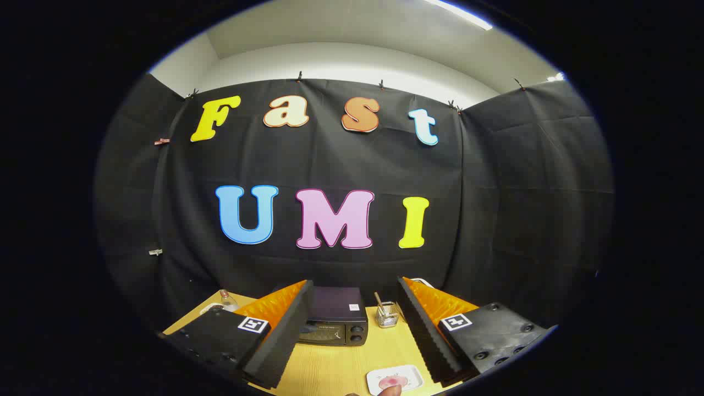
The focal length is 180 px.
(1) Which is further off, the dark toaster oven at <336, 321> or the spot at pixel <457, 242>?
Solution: the spot at pixel <457, 242>
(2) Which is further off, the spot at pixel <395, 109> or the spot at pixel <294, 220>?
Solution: the spot at pixel <395, 109>
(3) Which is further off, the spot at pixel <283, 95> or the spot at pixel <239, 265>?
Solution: the spot at pixel <283, 95>
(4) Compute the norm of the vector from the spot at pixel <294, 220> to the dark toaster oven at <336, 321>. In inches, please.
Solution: 21.1in
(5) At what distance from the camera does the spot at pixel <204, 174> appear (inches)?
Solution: 27.1in
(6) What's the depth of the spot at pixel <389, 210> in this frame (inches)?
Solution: 35.6in
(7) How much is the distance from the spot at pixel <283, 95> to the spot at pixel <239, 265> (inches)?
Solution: 44.4in
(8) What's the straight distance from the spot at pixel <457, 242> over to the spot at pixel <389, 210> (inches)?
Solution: 21.5in
